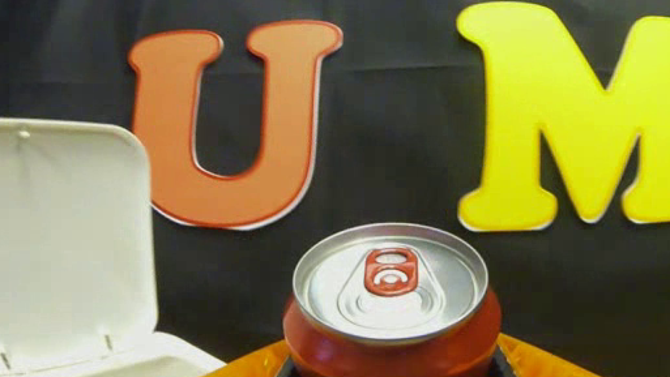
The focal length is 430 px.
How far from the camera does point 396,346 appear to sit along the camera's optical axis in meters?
0.095

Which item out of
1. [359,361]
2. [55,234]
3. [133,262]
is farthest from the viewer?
[133,262]

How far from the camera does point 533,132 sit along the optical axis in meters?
0.408

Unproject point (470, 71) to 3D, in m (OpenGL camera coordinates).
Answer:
(0.147, 0.148, -0.426)

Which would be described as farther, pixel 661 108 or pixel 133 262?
pixel 661 108

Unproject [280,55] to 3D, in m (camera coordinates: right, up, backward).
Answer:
(-0.071, 0.181, -0.481)

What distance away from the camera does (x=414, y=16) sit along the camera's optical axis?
44.4 centimetres

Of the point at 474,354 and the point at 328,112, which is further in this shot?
the point at 328,112

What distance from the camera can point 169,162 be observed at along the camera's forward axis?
502 millimetres

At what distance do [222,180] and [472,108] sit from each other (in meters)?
0.304

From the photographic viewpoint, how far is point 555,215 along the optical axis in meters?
0.413

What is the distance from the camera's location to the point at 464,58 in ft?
1.401

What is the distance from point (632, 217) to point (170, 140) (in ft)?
1.879

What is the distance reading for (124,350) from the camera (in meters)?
0.267

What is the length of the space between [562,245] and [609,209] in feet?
0.242

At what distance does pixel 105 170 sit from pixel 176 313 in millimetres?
347

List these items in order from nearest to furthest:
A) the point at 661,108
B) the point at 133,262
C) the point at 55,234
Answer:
the point at 55,234 < the point at 133,262 < the point at 661,108

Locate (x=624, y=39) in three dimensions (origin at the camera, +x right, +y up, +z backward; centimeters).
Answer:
(34.4, 20.4, -38.4)

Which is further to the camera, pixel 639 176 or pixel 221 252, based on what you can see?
pixel 221 252

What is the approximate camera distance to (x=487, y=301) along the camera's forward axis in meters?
0.109

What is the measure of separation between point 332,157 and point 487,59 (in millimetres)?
215

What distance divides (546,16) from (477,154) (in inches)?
8.21

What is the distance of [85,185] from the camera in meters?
0.235
